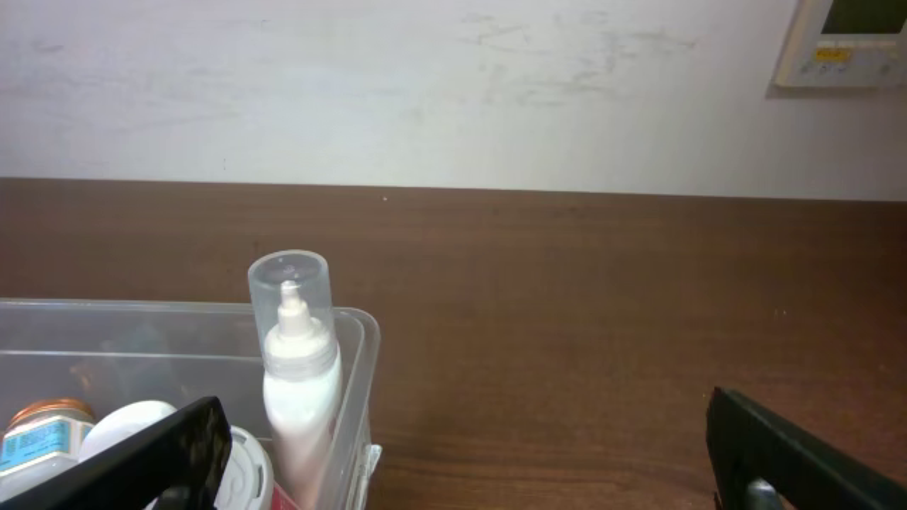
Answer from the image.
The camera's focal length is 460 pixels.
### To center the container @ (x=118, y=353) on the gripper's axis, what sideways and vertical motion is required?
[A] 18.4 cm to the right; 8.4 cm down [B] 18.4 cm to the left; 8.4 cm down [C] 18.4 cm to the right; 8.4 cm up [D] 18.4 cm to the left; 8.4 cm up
B

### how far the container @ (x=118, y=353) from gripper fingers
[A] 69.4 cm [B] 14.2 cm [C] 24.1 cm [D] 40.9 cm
C

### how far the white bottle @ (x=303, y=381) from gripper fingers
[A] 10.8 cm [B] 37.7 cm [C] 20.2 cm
A

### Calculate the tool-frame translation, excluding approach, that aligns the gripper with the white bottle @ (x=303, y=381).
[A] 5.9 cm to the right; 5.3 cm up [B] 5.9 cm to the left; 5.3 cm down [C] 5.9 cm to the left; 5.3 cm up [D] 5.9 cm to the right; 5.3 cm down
B

